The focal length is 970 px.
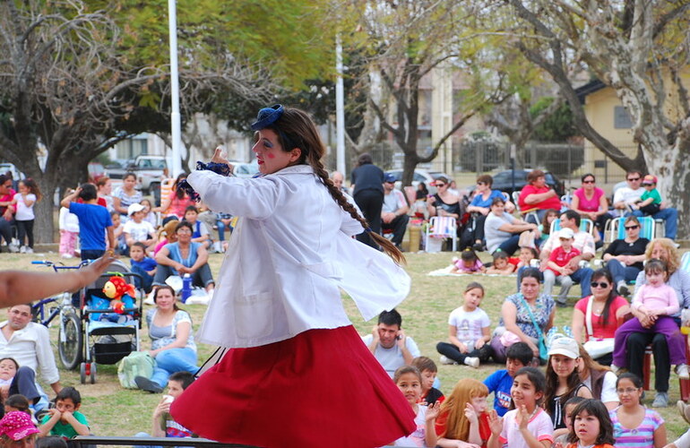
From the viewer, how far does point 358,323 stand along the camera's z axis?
35.1 ft

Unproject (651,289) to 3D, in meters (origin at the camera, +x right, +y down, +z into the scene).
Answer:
(2.63, 0.56, 8.27)

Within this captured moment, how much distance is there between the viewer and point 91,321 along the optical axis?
8.79 metres

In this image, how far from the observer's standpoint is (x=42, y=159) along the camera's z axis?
3869cm

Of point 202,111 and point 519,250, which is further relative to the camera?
point 202,111

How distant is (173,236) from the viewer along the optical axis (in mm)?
12297

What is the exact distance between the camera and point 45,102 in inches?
744

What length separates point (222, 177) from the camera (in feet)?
11.8

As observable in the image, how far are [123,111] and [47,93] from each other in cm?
422

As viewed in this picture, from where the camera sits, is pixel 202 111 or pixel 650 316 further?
pixel 202 111

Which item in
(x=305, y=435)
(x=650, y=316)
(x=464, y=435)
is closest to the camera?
(x=305, y=435)

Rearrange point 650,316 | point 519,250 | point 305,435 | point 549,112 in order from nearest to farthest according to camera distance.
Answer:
1. point 305,435
2. point 650,316
3. point 519,250
4. point 549,112

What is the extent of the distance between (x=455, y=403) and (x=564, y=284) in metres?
5.58

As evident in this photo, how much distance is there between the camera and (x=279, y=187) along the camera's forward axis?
146 inches

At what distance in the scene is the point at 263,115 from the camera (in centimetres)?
384

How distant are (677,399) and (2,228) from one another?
1346cm

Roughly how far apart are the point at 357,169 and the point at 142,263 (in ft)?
12.5

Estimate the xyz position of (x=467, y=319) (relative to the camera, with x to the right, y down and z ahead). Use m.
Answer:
(1.17, 0.91, 9.21)

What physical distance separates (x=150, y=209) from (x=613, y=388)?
11577 mm

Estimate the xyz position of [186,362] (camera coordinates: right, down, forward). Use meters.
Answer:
(-1.39, 1.21, 8.45)

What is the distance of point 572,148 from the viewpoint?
38.7 meters

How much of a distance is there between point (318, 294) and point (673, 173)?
1585 centimetres
